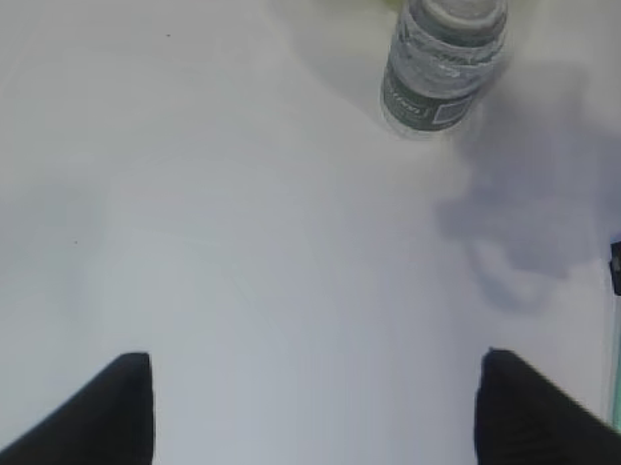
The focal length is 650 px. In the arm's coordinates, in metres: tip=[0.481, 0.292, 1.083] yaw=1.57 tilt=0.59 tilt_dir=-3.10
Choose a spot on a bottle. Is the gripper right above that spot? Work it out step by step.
Bottle: at (444, 55)
Where the gripper would land: (321, 381)
Offset right in the image ≈ 0.064 m
Offset up in the image ≈ 0.166 m
Image right, in the arm's axes = (cos(yaw), sin(yaw)) = (cos(1.57), sin(1.57)) = (0.001, 1.000)
Image up, in the arm's axes = (-sin(yaw), cos(yaw)) = (-1.000, 0.001)
Move = offset right × image right + offset up × image up = 0.064 × (0.001, 1.000) + 0.166 × (-1.000, 0.001) = (-0.166, 0.064) m
Target = tip + move = (0.481, 0.292) + (-0.166, 0.064) = (0.315, 0.356) m
Distance to move = √((-0.166)² + 0.064²) = 0.178 m
Lined up (within 0.02 m)? 0.178 ≥ 0.02, so no
